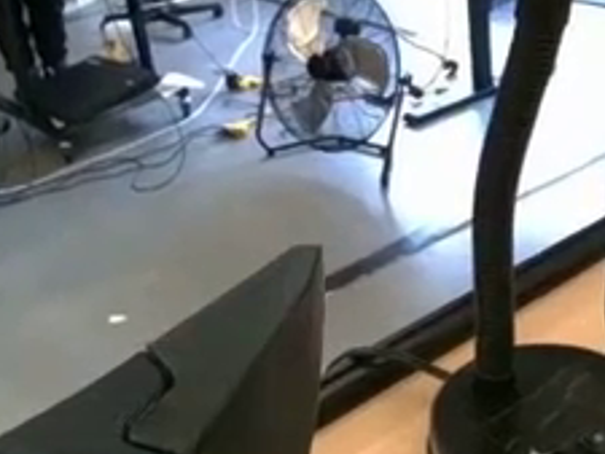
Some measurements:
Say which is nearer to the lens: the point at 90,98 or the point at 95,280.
point at 95,280

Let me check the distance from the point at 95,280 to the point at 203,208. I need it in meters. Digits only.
0.44

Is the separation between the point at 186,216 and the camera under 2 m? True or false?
False

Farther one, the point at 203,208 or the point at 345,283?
point at 203,208

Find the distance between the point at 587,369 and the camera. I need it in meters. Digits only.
0.49

